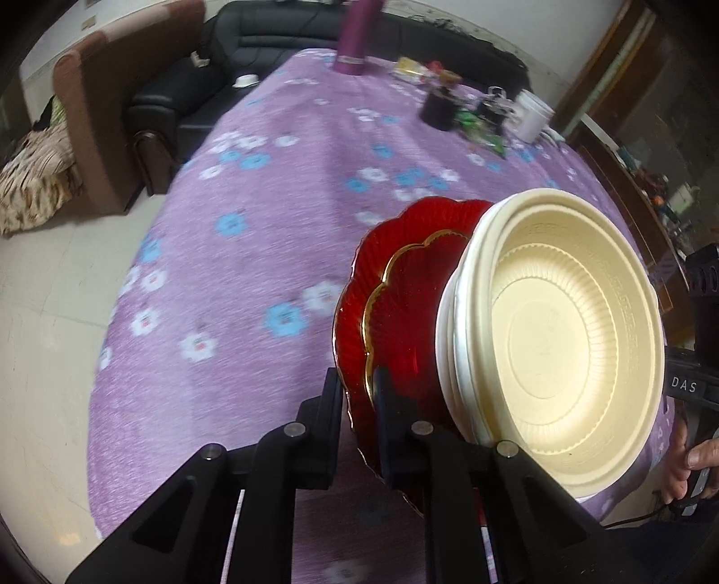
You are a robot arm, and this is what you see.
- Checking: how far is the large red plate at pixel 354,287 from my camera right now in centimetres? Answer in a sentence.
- It's about 12.3 centimetres away.
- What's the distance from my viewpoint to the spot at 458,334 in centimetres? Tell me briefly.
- Roughly 8.3 centimetres from the viewpoint.
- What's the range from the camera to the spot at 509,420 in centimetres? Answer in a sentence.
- The depth is 7.3 centimetres.
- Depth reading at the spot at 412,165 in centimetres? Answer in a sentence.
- The spot at 412,165 sits about 28.2 centimetres away.
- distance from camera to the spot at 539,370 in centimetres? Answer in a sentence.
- I'd say 12.0 centimetres.
